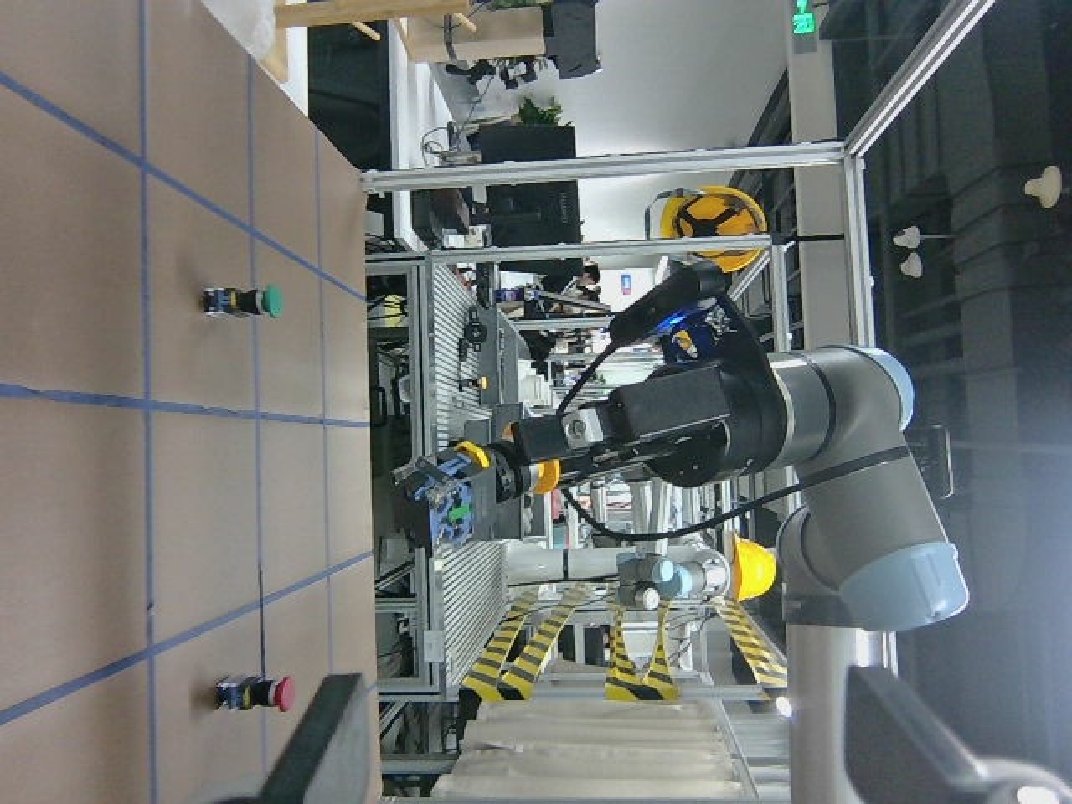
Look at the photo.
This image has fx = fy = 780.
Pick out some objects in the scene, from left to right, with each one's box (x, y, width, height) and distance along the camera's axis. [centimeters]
green push button: [261, 285, 22, 33], 88.6 cm
red push button: [273, 677, 23, 35], 88.6 cm

